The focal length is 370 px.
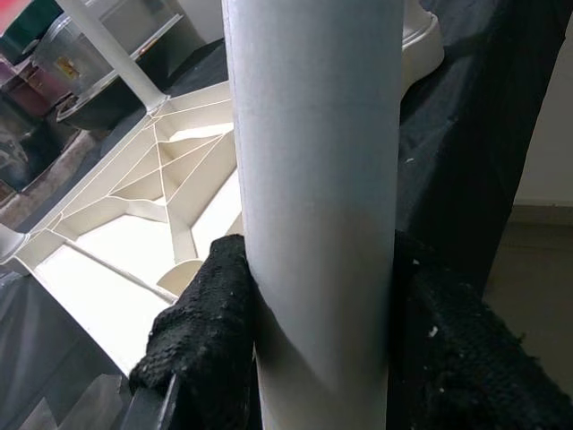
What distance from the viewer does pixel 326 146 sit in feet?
0.20

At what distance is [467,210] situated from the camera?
0.26 m

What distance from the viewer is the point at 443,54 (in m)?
0.32

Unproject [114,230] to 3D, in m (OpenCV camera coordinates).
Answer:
(-0.202, 0.018, 0.415)

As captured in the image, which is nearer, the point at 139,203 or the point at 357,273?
the point at 357,273

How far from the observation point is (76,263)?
1.353ft

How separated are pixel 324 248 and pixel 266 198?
0.045ft

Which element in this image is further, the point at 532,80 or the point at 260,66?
the point at 532,80

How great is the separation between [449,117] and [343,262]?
244 millimetres

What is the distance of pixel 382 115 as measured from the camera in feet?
0.21

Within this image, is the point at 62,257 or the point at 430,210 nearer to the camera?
the point at 430,210

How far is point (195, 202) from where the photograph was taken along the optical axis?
329 mm

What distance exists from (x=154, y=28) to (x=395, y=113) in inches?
41.09

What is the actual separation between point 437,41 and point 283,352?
314 millimetres

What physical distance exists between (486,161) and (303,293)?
260 millimetres

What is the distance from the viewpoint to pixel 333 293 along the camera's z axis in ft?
0.22

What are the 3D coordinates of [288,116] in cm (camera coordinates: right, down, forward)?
(0.0, -1.7, 6.1)

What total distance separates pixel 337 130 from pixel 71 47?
101.5 centimetres

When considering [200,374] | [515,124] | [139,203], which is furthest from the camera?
[139,203]

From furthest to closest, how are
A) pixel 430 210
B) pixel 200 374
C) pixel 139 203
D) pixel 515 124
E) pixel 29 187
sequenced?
pixel 29 187 > pixel 139 203 > pixel 515 124 > pixel 430 210 > pixel 200 374

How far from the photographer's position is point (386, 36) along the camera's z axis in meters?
0.06

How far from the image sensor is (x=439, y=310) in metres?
0.06

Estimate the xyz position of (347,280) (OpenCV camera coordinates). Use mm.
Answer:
(10, 12, 67)
